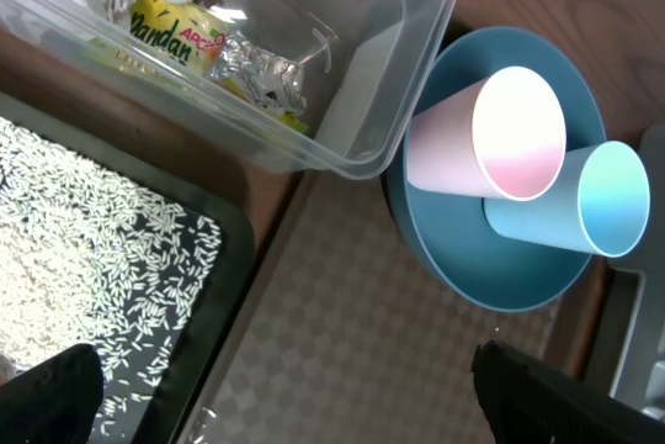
Prompt: Does the end effector have to travel left to line up with the blue plate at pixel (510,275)? Reply YES or NO.
Response: NO

Prompt: How long is a straight line from the fingertips to the light-blue cup at pixel (604,215)?
Response: 305 mm

Prompt: How much more must the gripper move forward for its fingers to be level with the pink cup at pixel (472,165)?
Response: 152 mm

Prompt: Tell me the sideways offset of the pink cup at pixel (472,165) relative to the end effector.
Response: Right 109 mm

Prompt: What is the forward (approach-axis) distance from the jaw tips to the blue plate?
Response: 195 mm

